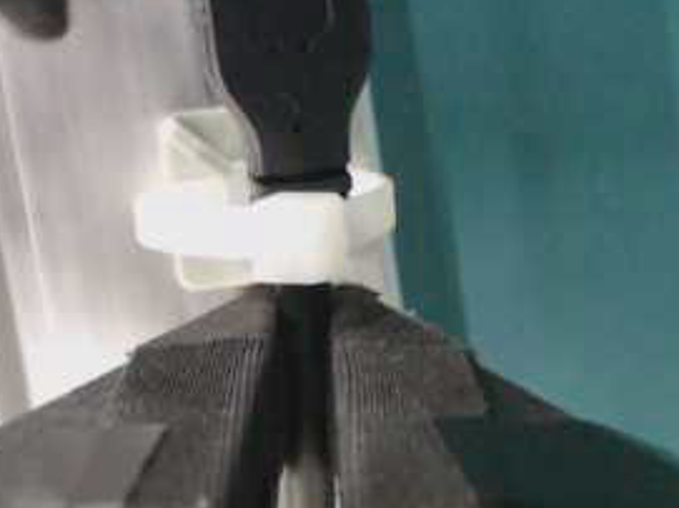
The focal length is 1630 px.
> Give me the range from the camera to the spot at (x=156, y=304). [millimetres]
187 millimetres.
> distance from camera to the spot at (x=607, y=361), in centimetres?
22.1 centimetres.
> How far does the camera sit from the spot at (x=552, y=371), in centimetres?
22.0 centimetres.
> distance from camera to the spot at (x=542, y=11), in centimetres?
21.4 centimetres.
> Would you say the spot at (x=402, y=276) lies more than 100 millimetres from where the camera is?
Yes.
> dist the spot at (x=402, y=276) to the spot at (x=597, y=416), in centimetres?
3.3 centimetres.
